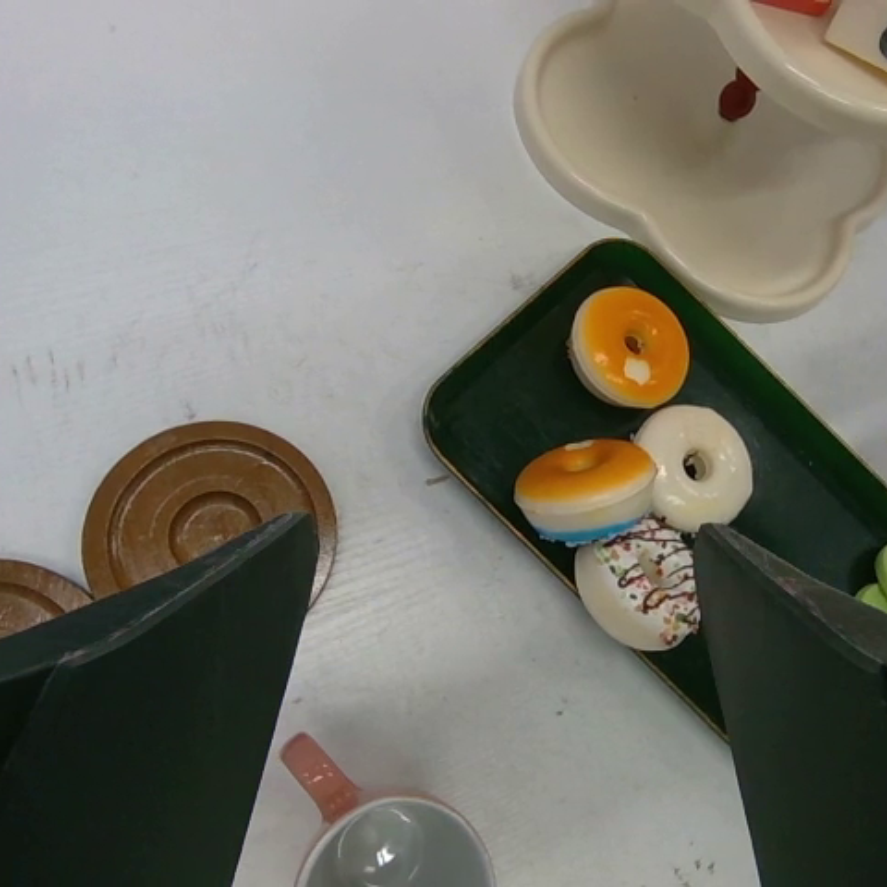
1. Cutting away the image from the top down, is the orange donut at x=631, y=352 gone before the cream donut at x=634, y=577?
yes
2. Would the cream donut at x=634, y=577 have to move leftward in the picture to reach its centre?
yes
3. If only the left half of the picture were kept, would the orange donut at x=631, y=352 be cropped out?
yes
